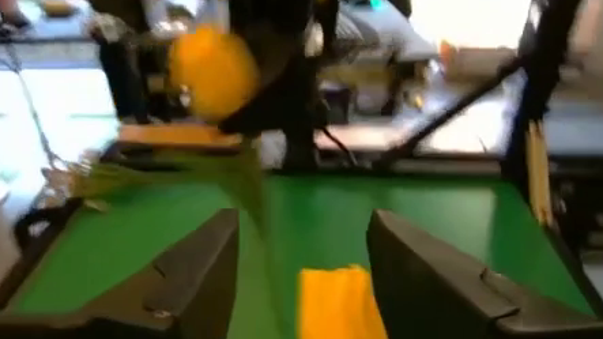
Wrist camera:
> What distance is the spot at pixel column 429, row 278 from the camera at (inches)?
Approximately 3 inches.
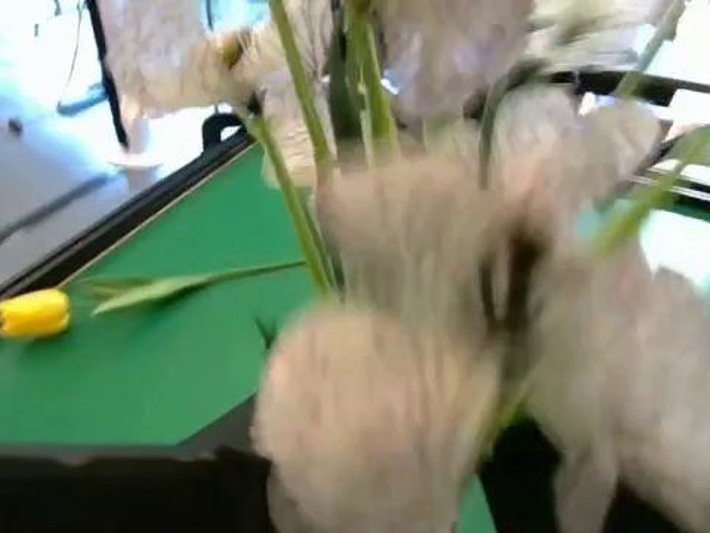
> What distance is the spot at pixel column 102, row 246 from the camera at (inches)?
Approximately 18 inches.
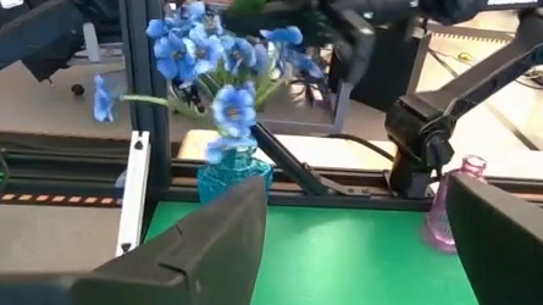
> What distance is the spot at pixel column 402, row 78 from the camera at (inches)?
Approximately 95 inches.
